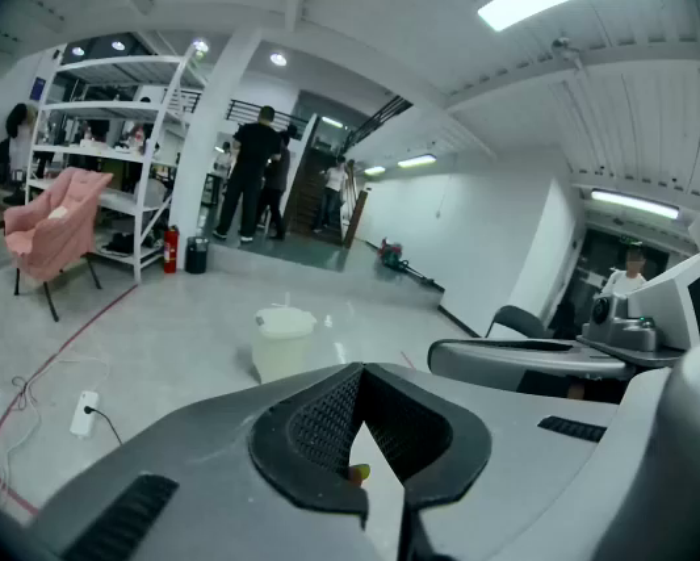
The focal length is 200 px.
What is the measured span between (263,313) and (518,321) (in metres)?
1.742

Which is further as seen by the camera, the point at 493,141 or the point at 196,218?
the point at 493,141

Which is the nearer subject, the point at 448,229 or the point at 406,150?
the point at 448,229

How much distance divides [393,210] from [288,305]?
4155mm

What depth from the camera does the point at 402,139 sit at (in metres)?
3.445

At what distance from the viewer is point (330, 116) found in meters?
6.260

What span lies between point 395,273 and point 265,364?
2.750m

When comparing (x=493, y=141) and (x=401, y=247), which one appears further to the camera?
(x=401, y=247)

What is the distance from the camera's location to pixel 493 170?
7.802ft

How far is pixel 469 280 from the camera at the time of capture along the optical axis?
2672 mm

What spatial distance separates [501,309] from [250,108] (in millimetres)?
8614

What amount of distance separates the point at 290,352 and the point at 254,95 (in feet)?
27.936

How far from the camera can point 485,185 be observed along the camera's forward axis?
252.4 cm

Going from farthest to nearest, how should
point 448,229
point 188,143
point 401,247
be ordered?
point 401,247 → point 448,229 → point 188,143

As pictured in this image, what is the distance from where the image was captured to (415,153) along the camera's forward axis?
12.504 ft

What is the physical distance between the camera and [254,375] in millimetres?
1033

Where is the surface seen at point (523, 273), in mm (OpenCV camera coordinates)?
(2140, -53, 1979)

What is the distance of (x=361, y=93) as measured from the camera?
17.623 ft

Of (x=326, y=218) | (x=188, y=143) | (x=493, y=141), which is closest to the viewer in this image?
(x=188, y=143)

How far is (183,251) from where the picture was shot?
1.670 m

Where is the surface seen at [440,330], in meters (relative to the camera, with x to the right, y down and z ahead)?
(1.155, 0.652, 2.384)

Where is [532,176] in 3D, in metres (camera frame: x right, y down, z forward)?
(2.361, -1.317, 1.799)

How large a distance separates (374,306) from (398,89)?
2.687 m
